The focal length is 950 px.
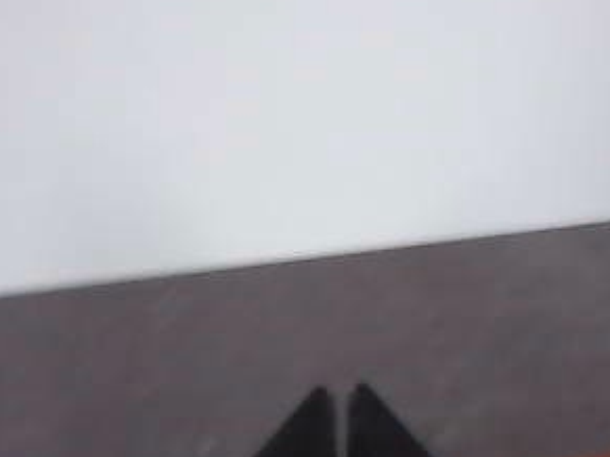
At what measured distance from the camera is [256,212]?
75.4cm

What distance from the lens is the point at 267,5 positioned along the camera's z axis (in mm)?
684

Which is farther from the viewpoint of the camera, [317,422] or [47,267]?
[47,267]

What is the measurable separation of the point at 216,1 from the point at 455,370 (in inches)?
12.16

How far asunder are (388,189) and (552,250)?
0.150 m

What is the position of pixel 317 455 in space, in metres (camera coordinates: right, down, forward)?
(0.001, 0.024, 0.103)

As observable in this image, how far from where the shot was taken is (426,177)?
0.772 meters

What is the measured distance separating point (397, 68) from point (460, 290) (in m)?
0.180

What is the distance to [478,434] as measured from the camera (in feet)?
1.947

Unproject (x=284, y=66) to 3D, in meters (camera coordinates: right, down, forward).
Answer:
(-0.016, -0.121, 0.705)

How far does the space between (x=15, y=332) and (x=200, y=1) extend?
27.2 cm

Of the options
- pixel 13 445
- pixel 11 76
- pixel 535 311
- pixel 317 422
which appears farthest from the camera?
pixel 535 311

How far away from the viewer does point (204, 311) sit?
28.29 inches

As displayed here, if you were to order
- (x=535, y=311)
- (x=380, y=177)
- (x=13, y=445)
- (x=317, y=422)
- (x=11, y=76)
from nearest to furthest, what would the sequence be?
1. (x=317, y=422)
2. (x=13, y=445)
3. (x=11, y=76)
4. (x=535, y=311)
5. (x=380, y=177)

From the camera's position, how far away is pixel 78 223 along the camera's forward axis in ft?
2.382

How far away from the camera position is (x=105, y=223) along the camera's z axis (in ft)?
2.398

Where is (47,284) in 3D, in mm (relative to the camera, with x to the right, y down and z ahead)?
(-198, 42, 745)

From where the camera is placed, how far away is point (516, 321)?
70.2cm

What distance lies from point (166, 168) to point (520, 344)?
0.291 m

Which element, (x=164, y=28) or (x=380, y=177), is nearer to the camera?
(x=164, y=28)

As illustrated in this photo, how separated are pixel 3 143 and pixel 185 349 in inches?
7.71

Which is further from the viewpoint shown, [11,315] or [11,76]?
[11,315]

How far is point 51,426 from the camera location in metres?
0.609
